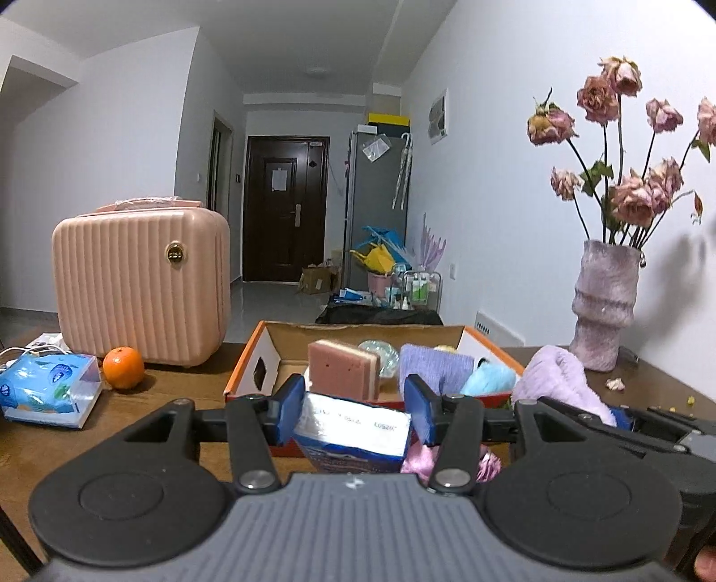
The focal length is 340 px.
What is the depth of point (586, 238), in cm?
79.0
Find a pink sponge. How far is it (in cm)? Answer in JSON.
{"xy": [342, 369], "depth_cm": 31.6}
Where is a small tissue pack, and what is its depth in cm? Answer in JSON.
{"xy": [353, 432], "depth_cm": 13.6}
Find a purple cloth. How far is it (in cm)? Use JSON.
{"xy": [436, 365], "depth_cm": 36.7}
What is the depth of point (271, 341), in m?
0.50
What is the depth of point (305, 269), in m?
4.31
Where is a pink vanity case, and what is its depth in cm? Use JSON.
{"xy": [141, 286], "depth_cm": 40.2}
